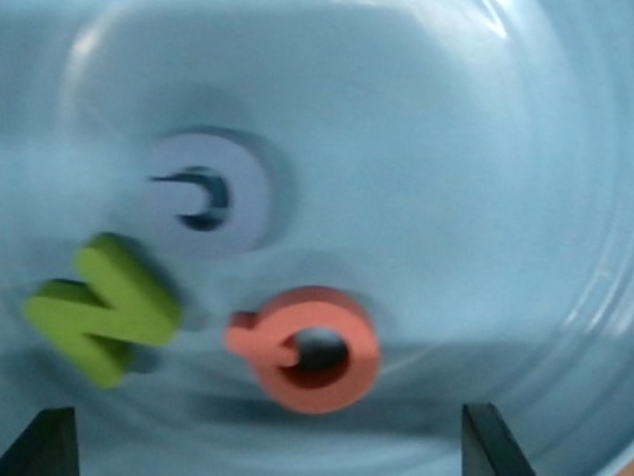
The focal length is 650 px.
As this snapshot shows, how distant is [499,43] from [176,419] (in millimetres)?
122

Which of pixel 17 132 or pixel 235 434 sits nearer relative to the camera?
pixel 17 132

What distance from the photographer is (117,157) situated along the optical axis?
0.503 ft

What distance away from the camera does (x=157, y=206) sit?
151 mm

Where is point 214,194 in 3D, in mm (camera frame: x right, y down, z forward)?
(-24, -10, 152)

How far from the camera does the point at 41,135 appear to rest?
15.2 centimetres

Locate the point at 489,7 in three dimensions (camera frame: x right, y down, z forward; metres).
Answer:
(0.038, -0.050, 0.139)

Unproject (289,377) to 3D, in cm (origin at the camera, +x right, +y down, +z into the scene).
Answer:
(-0.7, 3.4, 16.6)

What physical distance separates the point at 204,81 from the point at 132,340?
0.065 meters

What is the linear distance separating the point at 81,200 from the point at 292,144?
5.3cm

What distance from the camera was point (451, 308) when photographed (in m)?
0.160

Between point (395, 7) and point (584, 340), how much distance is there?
0.088 m

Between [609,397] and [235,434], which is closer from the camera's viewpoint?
[609,397]

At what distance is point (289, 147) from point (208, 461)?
0.273 ft

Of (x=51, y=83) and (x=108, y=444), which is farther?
(x=108, y=444)

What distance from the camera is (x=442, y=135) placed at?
14.9 centimetres

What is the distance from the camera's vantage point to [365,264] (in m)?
0.159

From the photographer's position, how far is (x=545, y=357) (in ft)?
0.514

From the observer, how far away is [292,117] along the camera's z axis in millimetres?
149

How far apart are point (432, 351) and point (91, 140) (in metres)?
0.097

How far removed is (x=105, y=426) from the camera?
0.562 ft
